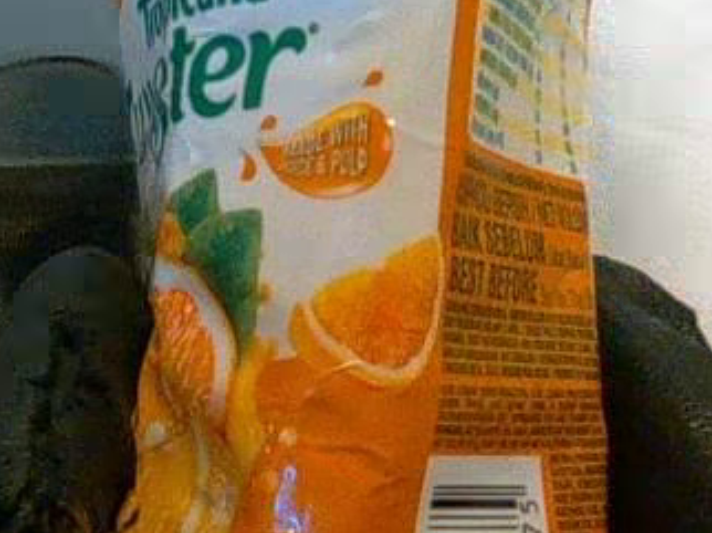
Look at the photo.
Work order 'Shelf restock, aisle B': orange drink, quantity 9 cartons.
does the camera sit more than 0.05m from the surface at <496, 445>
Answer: yes
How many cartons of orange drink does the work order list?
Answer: 9 cartons
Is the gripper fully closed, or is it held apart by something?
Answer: Held partly open
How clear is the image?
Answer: The image is soft and grainy, so the small print is hard to read.
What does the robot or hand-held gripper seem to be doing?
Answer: Gripping a drink package
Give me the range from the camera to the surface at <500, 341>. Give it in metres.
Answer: roughly 0.071m
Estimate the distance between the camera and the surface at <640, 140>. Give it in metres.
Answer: roughly 0.424m
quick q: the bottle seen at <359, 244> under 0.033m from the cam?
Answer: no
